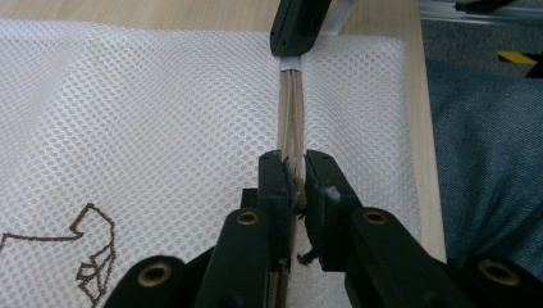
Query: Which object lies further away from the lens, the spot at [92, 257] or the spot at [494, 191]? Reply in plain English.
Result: The spot at [494, 191] is more distant.
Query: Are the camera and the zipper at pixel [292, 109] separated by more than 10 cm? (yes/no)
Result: yes
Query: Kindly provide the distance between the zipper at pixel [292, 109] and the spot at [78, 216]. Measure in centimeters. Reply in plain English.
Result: They're about 12.5 cm apart.
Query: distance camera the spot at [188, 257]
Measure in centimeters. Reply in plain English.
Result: Approximately 11.2 cm.
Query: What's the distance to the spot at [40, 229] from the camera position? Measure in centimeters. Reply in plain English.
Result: The camera is 13.8 cm from the spot at [40, 229].
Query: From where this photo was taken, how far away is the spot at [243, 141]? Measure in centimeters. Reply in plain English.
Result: Close to 15.2 cm.
